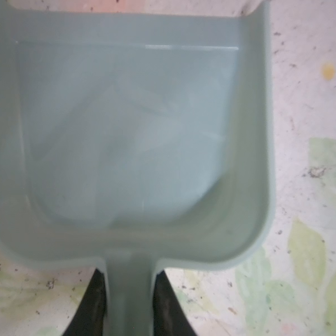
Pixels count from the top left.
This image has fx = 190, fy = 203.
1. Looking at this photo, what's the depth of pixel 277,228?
Pixel 277,228 sits about 12.9 centimetres away.
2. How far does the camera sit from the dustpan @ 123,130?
Around 9.7 centimetres.
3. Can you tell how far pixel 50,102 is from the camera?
8.7 centimetres.
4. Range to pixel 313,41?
Approximately 11.7 centimetres.
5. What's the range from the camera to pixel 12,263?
Close to 9.6 centimetres.
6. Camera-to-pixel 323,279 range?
Approximately 14.1 centimetres.
